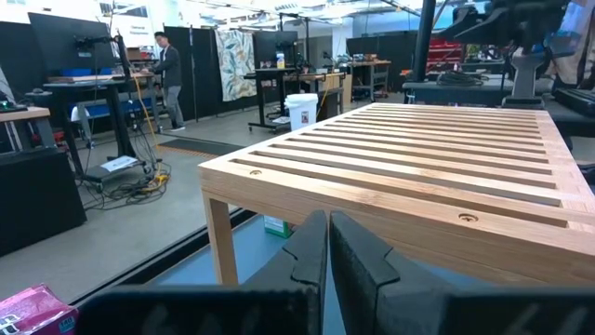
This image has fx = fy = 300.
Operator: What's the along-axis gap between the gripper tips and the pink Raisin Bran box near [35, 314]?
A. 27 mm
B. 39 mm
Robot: A. 27 mm
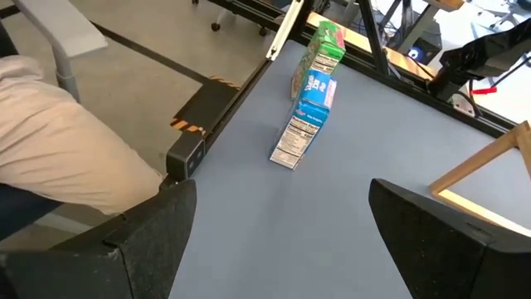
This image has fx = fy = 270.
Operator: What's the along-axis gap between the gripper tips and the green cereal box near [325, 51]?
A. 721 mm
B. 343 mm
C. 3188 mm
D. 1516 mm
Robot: B. 343 mm
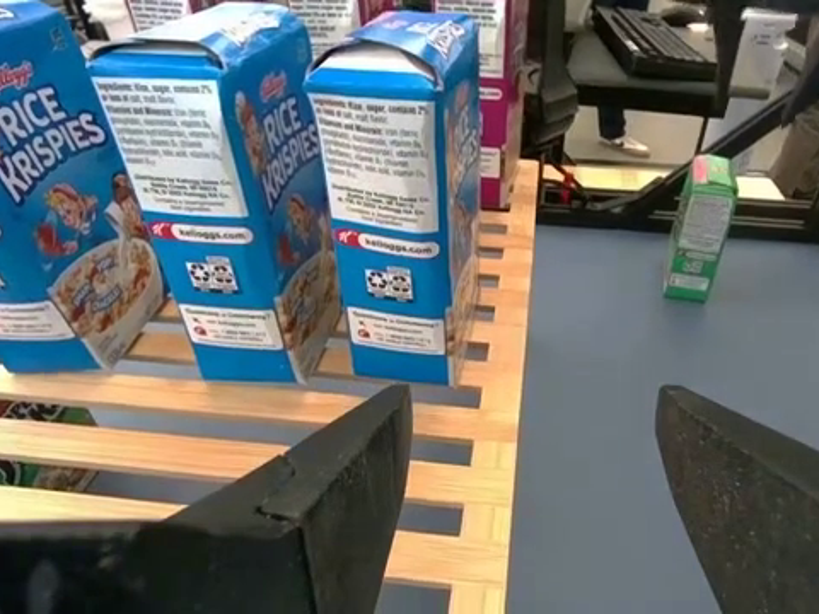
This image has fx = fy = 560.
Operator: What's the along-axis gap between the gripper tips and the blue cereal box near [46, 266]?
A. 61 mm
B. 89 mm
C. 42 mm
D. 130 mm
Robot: B. 89 mm
